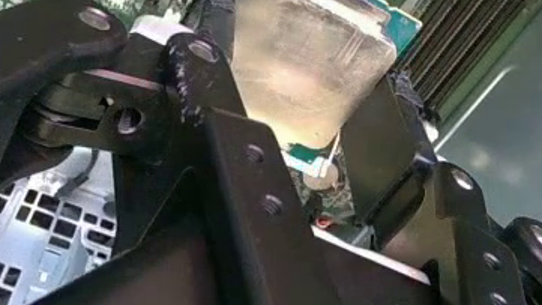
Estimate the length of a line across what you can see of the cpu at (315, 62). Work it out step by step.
Actual span ~ 3.9 cm
Opposite edges: (235, 15), (368, 93)
Span in pixels = sqrt((368 - 235)**2 + (93 - 15)**2) = 154 px
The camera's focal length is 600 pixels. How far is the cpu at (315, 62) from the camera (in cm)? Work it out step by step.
Distance = focal length * actual span / span in pixels = 600 * 3.9 / 154 = 15.2 cm
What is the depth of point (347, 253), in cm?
8.8
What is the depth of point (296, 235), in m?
0.076
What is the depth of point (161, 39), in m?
0.120
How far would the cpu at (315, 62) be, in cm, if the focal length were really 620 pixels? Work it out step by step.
Distance = focal length * actual span / span in pixels = 620 * 3.9 / 154 = 15.7 cm
